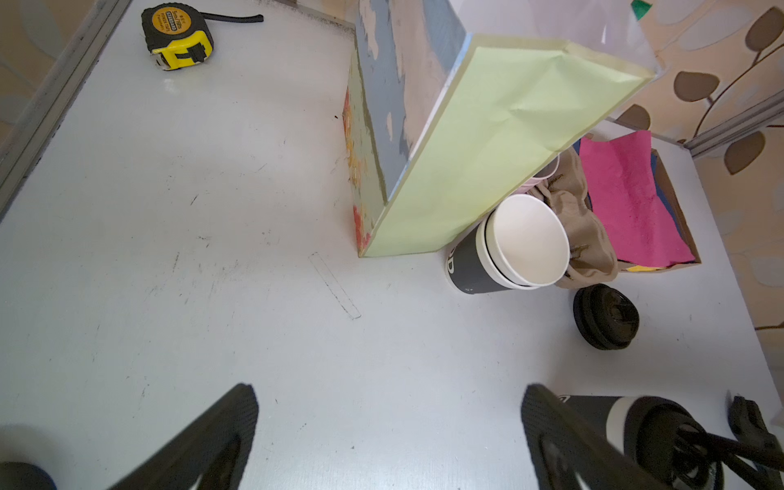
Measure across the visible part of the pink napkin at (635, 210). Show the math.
Physical span ≈ 20.4 cm
Edges: (611, 141), (655, 266)
Span in the image = √((655 − 611)² + (266 − 141)²) = 133 px
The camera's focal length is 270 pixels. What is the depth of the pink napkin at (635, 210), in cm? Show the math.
Distance from the camera = focal length × physical span ÷ span in the image = 270 × 20.4 ÷ 133 = 41.4 cm
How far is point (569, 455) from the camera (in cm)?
7.0
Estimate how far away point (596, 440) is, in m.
0.068
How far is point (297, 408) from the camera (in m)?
0.274
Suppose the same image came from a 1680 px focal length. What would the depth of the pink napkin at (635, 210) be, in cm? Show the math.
Distance from the camera = focal length × physical span ÷ span in the image = 1680 × 20.4 ÷ 133 = 257.7 cm
